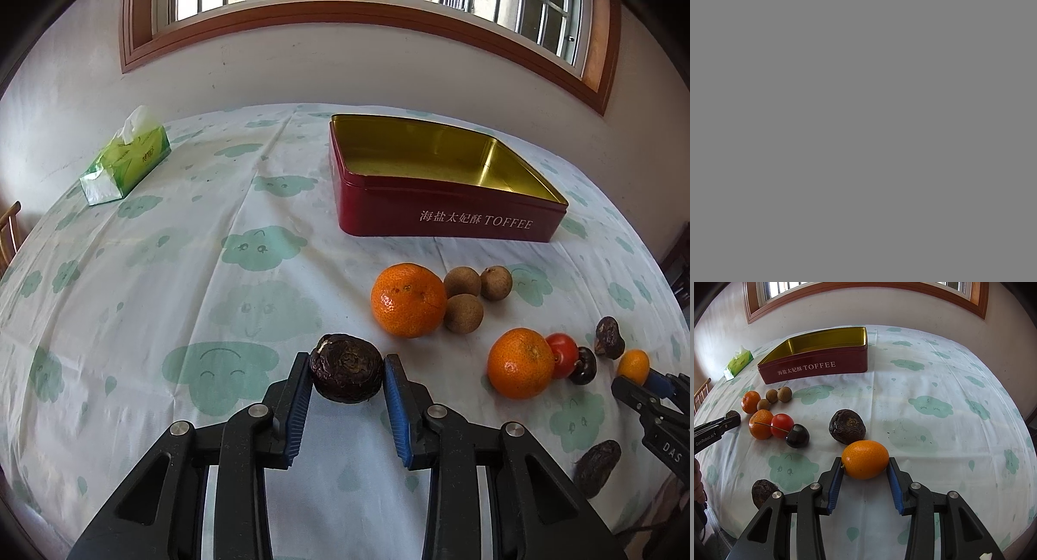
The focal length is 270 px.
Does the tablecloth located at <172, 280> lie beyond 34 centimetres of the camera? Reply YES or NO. NO
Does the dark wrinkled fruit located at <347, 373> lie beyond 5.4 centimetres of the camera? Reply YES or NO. YES
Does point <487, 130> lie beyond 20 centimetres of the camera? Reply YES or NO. YES
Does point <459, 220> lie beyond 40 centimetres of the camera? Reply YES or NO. NO
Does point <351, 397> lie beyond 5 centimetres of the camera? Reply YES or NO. YES
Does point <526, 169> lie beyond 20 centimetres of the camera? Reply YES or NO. YES
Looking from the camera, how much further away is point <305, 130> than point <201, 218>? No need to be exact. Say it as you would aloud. fourteen centimetres
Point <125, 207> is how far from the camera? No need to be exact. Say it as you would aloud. twenty-two centimetres
